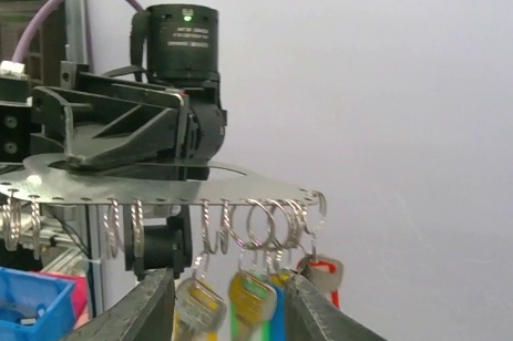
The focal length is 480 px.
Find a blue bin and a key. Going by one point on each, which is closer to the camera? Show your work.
Blue bin: at (6, 340), depth ≈ 91.9 cm
Key: at (254, 296), depth ≈ 21.5 cm
Compare the depths: 21.5 < 91.9
Closer to the camera: key
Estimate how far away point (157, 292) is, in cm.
12.0
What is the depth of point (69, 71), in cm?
30.5
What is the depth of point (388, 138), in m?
0.779
